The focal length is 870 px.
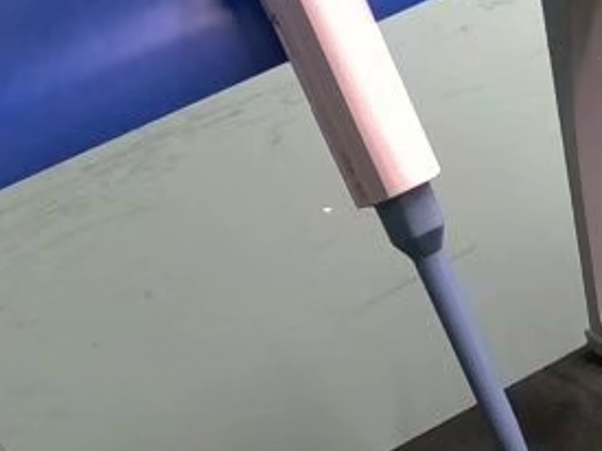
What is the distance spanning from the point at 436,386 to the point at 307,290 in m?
0.14

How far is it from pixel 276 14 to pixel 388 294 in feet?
1.60

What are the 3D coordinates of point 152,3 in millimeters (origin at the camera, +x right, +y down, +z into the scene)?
(-40, -60, 248)

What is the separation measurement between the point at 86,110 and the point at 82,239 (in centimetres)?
40.0

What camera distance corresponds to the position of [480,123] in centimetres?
70.1

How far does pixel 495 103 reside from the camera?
0.70 m

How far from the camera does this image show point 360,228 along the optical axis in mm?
683

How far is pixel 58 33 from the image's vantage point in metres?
0.24

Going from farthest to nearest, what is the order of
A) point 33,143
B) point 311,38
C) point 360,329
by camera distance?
1. point 360,329
2. point 33,143
3. point 311,38

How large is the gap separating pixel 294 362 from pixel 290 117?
0.19m

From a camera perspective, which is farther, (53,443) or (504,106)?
(504,106)

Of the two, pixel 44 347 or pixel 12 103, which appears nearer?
pixel 12 103

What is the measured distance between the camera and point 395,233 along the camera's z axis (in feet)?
0.77

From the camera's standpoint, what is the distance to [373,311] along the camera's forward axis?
2.282 ft

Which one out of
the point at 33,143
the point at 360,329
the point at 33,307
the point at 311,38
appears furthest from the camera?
the point at 360,329

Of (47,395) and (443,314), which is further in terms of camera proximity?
(47,395)

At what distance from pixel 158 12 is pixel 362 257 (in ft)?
1.49

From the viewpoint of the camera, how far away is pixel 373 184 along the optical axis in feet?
0.74

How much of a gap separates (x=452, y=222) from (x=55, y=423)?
1.140ft

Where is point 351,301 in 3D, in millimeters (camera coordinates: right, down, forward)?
(41, 61, 690)

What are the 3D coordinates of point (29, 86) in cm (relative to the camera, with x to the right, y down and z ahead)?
(-7.3, -3.7, 24.4)

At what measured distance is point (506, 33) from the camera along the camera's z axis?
696mm

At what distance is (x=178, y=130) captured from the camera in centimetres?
64.0
